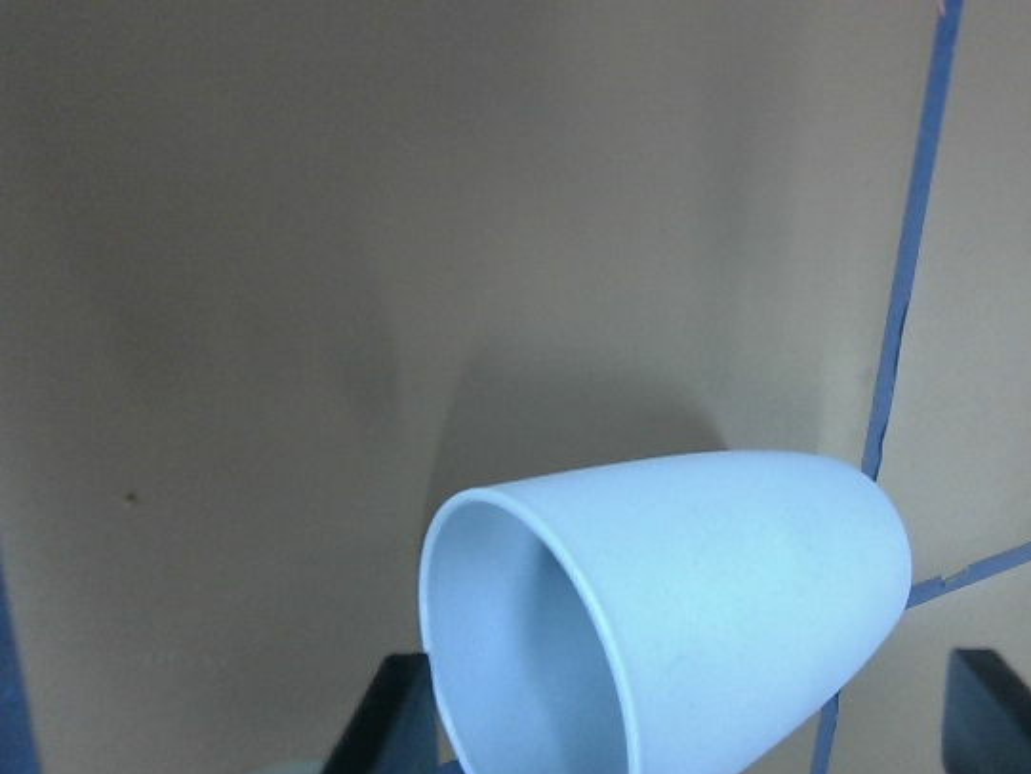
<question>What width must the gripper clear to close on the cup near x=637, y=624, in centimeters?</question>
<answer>7.1 centimeters.</answer>
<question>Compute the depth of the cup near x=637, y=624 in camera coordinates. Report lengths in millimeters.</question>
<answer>157 millimeters.</answer>
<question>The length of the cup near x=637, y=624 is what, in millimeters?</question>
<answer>114 millimeters.</answer>
